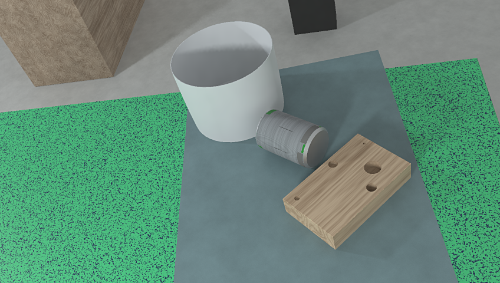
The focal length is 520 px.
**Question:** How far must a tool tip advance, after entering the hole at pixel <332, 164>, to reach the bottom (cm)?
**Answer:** 0.9

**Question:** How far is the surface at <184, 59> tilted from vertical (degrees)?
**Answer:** 0

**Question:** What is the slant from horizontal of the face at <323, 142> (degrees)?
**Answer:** 90

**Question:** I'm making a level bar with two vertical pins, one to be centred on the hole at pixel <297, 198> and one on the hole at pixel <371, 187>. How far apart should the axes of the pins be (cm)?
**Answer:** 11.6

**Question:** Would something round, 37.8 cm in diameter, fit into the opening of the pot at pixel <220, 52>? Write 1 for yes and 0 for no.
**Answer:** 0

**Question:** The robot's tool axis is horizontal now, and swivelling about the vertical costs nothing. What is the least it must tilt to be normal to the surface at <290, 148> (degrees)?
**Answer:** 27

